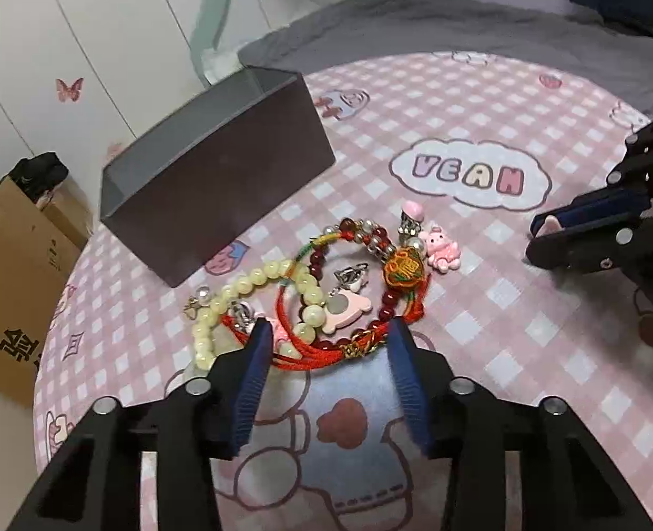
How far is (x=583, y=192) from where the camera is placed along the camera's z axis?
133 mm

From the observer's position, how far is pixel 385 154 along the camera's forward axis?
0.200 meters

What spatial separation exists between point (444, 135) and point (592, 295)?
0.455ft

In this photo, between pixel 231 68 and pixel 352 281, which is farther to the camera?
pixel 231 68

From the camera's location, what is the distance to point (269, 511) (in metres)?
0.101

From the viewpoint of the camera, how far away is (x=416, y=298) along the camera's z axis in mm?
132

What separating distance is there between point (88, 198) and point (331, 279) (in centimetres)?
138.3

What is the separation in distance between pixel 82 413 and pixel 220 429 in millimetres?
173

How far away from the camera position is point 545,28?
2.077 feet

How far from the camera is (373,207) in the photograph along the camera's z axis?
17.7 cm

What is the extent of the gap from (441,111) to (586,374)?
19.9 cm

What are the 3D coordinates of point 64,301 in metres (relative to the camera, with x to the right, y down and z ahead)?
(-0.249, 0.039, 0.234)

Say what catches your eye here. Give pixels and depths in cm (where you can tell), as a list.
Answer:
- pale bead bracelet (245,298)
- pink bear charm (442,248): 14.3 cm
- dark red bead bracelet (381,288)
- red cord bracelet (318,356)
- pink checked tablecloth (513,340): 11.1 cm
- dark grey box (218,193): 17.4 cm

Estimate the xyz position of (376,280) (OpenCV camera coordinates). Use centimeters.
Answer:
(2.3, 0.7, 15.0)

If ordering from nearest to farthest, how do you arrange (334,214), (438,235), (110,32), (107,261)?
(438,235), (334,214), (107,261), (110,32)

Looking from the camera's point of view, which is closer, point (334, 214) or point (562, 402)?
point (562, 402)

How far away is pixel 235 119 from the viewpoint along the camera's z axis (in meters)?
0.155

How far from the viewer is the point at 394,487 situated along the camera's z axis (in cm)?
9.5
